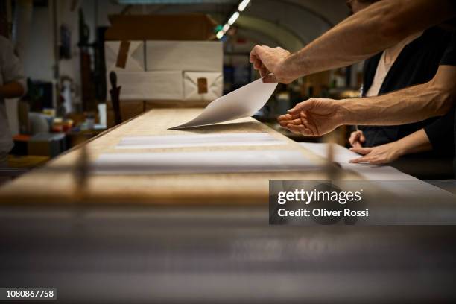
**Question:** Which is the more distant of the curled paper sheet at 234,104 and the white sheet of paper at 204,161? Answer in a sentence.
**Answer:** That's the curled paper sheet.

